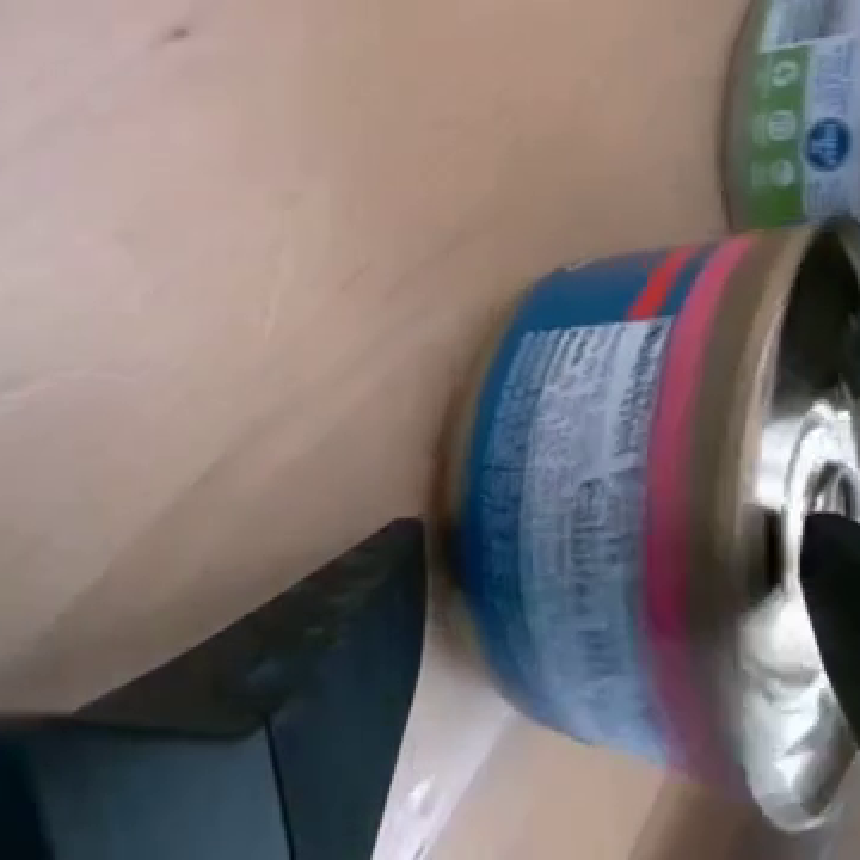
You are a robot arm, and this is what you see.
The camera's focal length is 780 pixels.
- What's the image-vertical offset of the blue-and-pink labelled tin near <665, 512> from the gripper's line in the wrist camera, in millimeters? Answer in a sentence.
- Relative to where the jaws point in the wrist view, the blue-and-pink labelled tin near <665, 512> is 12 millimeters up.
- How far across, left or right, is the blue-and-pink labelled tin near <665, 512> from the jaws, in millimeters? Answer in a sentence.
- The lateral shift required before the jaws line up with the blue-and-pink labelled tin near <665, 512> is 6 millimeters to the right.
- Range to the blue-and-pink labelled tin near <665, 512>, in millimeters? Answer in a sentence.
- The camera's distance to the blue-and-pink labelled tin near <665, 512> comes out to 97 millimeters.
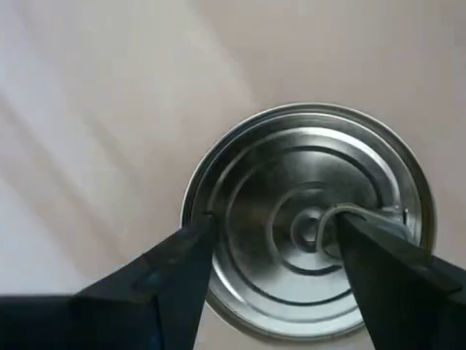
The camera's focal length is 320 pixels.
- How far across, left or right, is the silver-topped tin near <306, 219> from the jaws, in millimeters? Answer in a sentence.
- The lateral shift required before the jaws line up with the silver-topped tin near <306, 219> is 14 millimeters to the right.
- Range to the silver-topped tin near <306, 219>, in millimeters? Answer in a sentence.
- The camera's distance to the silver-topped tin near <306, 219> comes out to 145 millimeters.
